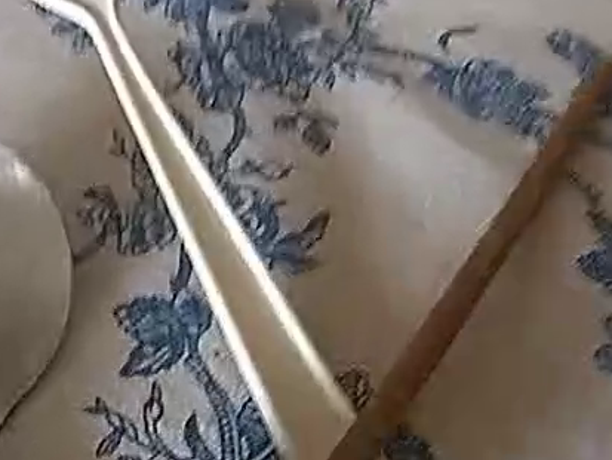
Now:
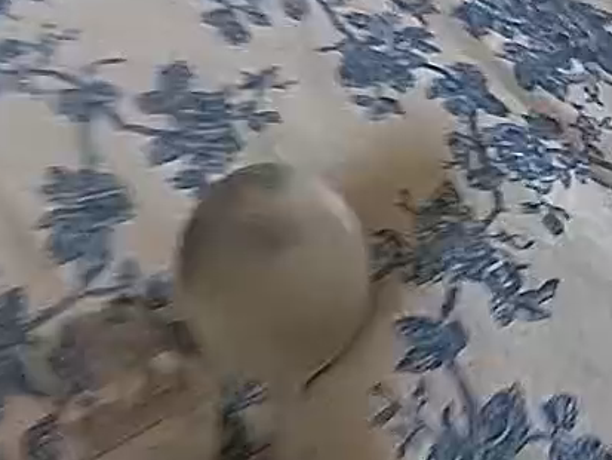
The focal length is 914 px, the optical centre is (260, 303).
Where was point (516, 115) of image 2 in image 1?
[258, 7]
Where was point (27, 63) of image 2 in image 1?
out of view
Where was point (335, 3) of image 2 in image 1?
out of view
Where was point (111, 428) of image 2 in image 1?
out of view
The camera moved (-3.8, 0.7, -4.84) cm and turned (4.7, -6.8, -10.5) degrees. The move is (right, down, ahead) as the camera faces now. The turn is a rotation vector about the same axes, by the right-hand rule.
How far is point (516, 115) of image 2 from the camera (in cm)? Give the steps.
In image 1: (258, 7)
Lens distortion: too large to triangulate
Depth by eye ≈ 24.1 cm
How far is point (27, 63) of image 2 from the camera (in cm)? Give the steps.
In image 1: out of view, so can't triangulate
Depth by eye ≈ 26.2 cm
